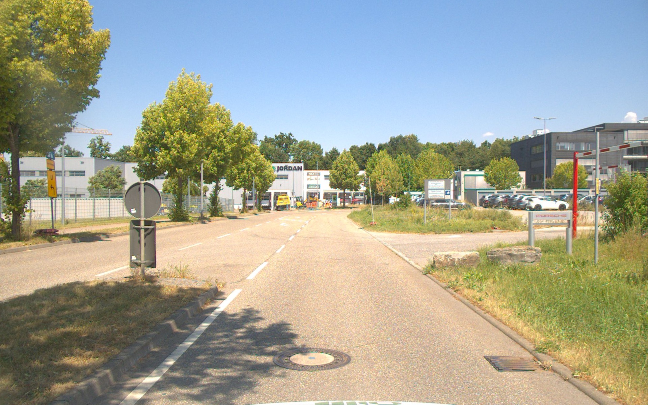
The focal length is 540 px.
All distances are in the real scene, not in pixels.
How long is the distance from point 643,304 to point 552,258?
20.2 ft

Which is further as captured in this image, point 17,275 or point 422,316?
point 17,275

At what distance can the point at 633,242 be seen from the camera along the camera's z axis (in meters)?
12.9

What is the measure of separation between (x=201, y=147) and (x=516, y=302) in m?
28.9

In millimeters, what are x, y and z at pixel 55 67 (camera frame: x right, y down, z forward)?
(-8714, -3995, 17343)

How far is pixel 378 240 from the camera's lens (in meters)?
23.0

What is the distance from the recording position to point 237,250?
17254 mm

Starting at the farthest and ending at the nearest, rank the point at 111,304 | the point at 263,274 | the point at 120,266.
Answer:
the point at 120,266 → the point at 263,274 → the point at 111,304

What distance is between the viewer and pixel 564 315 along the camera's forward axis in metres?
6.75

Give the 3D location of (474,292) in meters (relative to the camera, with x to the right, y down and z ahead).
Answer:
(2.37, 1.45, 8.91)

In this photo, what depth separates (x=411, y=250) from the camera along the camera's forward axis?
1796cm

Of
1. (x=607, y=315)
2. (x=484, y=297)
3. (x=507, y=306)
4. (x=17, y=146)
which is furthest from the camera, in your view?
(x=17, y=146)

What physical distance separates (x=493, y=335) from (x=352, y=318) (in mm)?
1792

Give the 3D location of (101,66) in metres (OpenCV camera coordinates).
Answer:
(-7.72, -4.28, 18.46)

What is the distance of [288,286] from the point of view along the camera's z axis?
1000 centimetres

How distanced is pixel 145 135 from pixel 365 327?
29550 mm

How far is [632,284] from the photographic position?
25.7ft

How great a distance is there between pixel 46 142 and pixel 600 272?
53.8 feet

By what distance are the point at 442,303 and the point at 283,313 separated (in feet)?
8.33

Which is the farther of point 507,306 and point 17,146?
point 17,146

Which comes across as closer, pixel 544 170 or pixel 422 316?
pixel 422 316

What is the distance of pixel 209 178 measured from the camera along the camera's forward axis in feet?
148

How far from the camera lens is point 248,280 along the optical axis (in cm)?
1049
